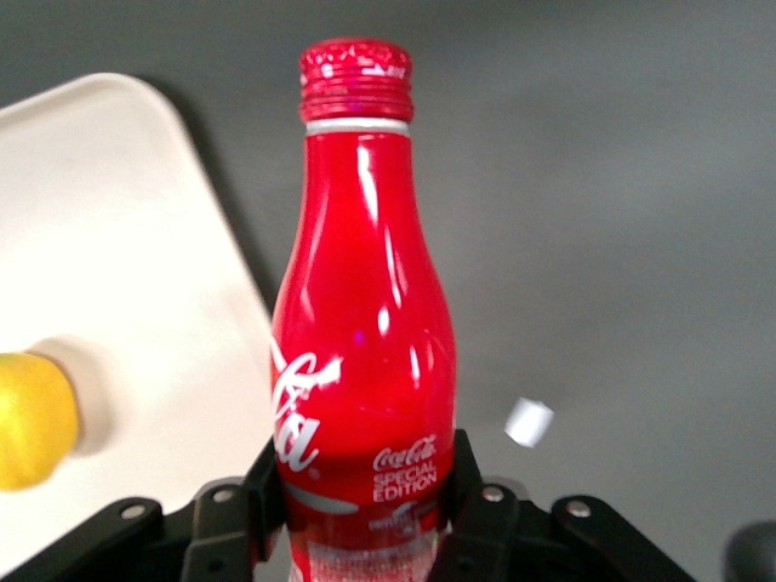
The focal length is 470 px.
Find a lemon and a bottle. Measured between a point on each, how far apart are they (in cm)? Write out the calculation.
Lemon: pixel (39, 412), depth ≈ 26.1 cm
Bottle: pixel (361, 327), depth ≈ 10.3 cm
Gap across the image ≈ 20.3 cm
Depth gap = 26.1 - 10.3 = 15.8 cm
Straight-line distance = sqrt(gap across the image^2 + depth gap^2) = sqrt(20.3^2 + 15.8^2) = 25.7 cm
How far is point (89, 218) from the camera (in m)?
0.27
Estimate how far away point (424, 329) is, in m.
0.11
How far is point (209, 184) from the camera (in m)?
0.26
